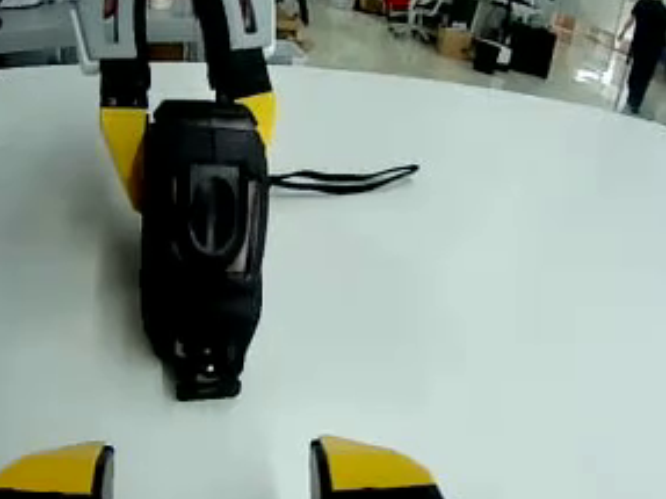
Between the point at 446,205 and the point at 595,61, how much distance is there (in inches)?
222.47

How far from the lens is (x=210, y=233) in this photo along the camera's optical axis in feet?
0.543

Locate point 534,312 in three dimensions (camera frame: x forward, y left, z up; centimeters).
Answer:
(26.2, -11.6, -3.6)

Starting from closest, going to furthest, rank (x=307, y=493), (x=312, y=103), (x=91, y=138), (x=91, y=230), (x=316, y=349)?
(x=307, y=493) → (x=316, y=349) → (x=91, y=230) → (x=91, y=138) → (x=312, y=103)

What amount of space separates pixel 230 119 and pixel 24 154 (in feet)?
0.690

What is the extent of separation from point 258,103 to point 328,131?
0.641 ft

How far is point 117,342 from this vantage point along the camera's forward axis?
18.6 cm

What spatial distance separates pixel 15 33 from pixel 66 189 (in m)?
0.782

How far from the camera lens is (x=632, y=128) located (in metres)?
0.700

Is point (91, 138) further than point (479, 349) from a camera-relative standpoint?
Yes

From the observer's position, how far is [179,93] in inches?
16.93

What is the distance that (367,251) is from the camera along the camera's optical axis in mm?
276

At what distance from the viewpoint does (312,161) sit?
358mm

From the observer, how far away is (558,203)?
38.6 cm

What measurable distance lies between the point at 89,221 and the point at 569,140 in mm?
536

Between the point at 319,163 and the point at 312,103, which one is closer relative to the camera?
the point at 319,163

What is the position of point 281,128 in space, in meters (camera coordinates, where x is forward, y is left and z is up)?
(0.399, 0.041, 0.100)

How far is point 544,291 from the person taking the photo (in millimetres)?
279

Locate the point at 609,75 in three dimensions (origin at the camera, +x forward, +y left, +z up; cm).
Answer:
(465.2, -321.8, 179.8)

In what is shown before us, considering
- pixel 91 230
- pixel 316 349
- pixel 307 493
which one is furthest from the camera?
pixel 91 230

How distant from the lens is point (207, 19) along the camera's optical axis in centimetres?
20.8

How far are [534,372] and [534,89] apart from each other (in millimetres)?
4492
